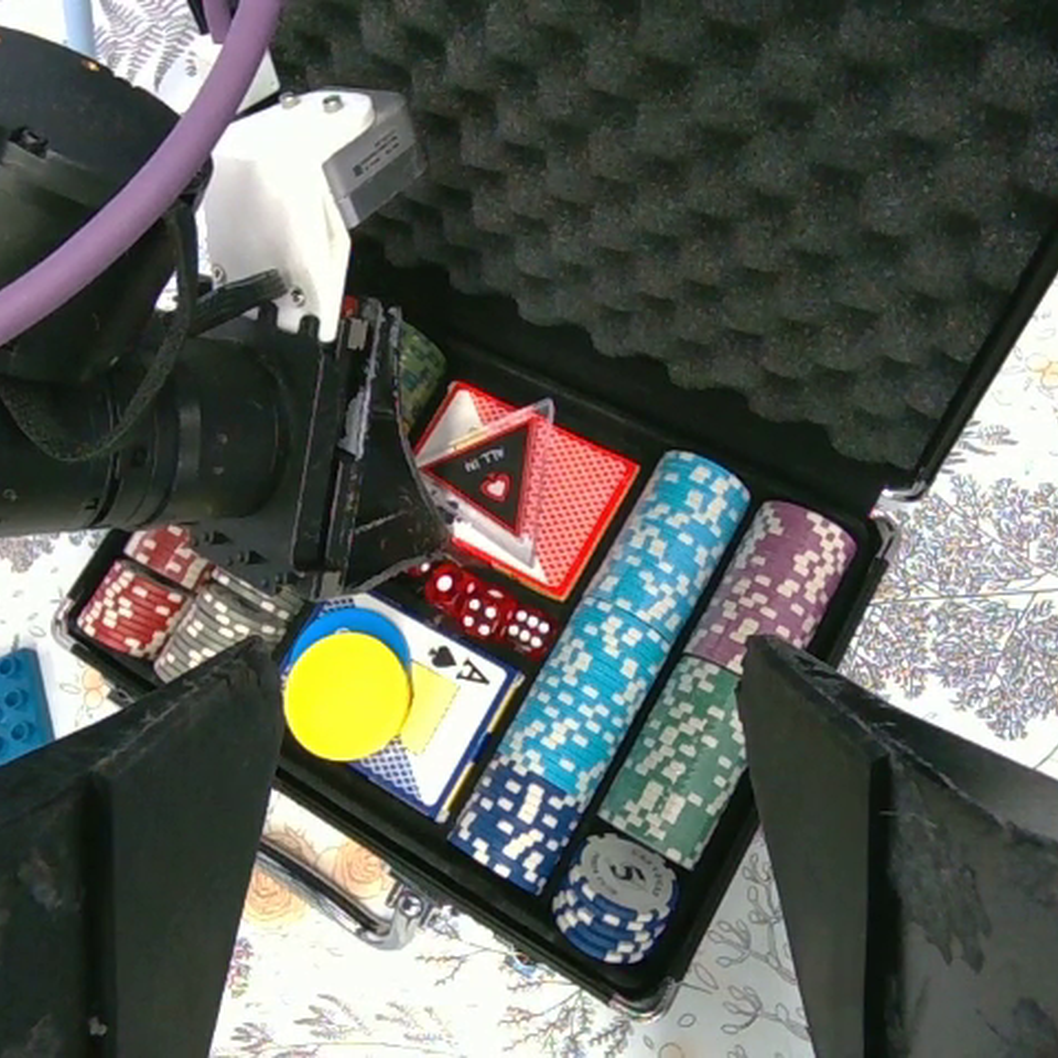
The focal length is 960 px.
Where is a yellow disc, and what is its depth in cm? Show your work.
Location: (344, 684)
Edges: (300, 743), (392, 651)
Apparent size = √((392 - 300)² + (743 - 651)²) = 130 px
Physical size ≈ 5.0 cm
Distance from the camera = focal length · physical size / apparent size = 960 · 5.0 / 130 = 36.9 cm
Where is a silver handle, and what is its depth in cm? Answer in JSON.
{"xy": [378, 931], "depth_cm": 37.8}
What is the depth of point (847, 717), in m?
0.105
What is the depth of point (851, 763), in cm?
10.0
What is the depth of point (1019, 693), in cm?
36.7
